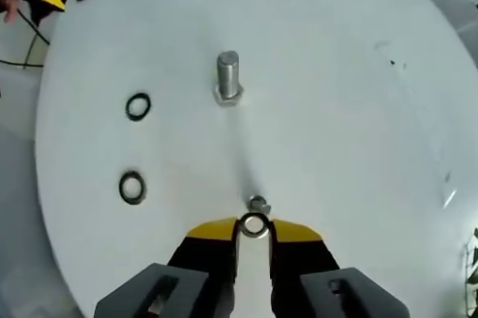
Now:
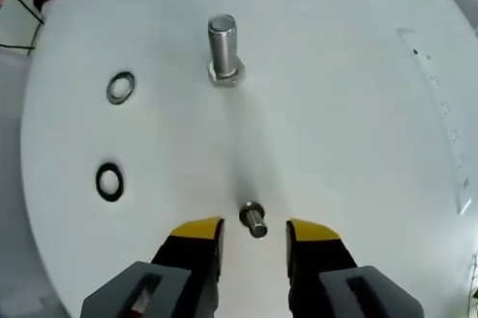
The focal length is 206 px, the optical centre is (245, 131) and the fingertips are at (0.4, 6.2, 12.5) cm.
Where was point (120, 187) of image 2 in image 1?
[142, 192]
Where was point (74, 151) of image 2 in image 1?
[94, 161]
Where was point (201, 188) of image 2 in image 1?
[214, 192]
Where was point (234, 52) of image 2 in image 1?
[237, 78]
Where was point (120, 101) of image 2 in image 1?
[138, 118]
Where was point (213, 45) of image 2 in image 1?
[220, 74]
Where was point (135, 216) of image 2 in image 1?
[157, 217]
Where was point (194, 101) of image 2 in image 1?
[202, 117]
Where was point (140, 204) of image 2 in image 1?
[161, 207]
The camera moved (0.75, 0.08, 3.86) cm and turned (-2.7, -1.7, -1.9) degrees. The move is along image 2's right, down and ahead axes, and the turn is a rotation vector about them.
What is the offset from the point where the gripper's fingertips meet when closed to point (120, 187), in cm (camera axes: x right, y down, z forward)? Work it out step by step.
In image 1: (142, 192)
Lens distortion: too large to triangulate
Depth ≈ 15.2 cm
Right of the camera ≈ -11.0 cm
Down from the camera ≈ 4.9 cm
Offset = (right, down, depth) - fingertips = (-11.0, 4.9, 15.2) - (0.4, 6.2, 12.5) = (-11.4, -1.3, 2.7) cm
If I closed now, would that point be between the fingertips? no
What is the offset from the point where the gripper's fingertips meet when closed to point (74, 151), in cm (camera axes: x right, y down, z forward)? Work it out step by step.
In image 1: (94, 161)
Lens distortion: too large to triangulate
Depth ≈ 15.6 cm
Right of the camera ≈ -17.6 cm
Down from the camera ≈ 2.0 cm
Offset = (right, down, depth) - fingertips = (-17.6, 2.0, 15.6) - (0.4, 6.2, 12.5) = (-18.0, -4.2, 3.1) cm
If I closed now, would that point be between the fingertips? no
